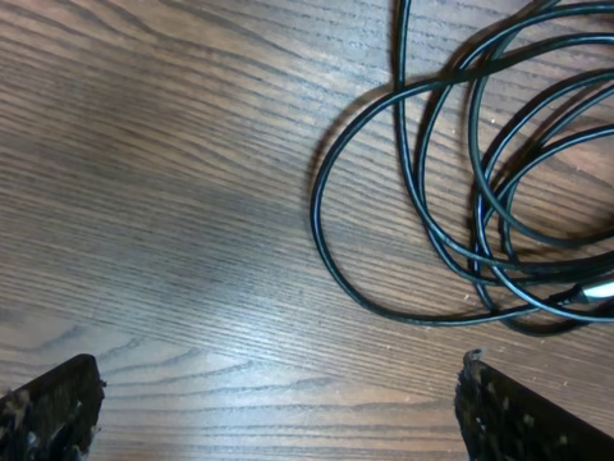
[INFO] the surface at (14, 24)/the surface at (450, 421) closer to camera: the surface at (14, 24)
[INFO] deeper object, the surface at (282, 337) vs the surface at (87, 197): the surface at (282, 337)
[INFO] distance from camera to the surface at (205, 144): 19 centimeters
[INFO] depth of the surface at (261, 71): 18 centimeters
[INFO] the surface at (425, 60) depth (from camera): 19 centimeters
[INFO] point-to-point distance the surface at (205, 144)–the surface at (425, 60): 11 centimeters
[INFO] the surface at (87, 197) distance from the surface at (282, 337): 12 centimeters
